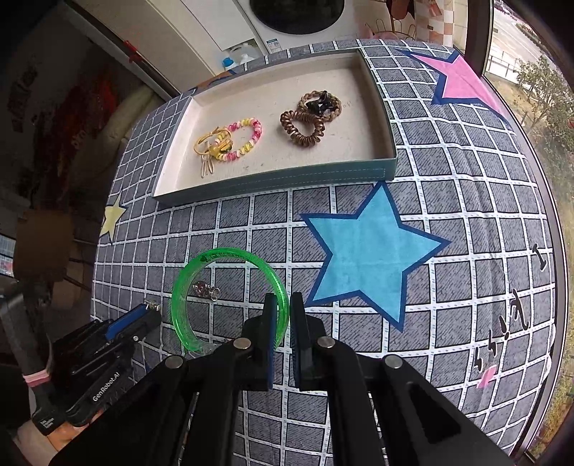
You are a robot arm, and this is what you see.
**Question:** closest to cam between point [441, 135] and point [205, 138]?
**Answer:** point [441, 135]

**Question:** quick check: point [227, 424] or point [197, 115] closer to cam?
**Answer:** point [227, 424]

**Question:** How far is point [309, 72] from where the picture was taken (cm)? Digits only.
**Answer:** 25.3

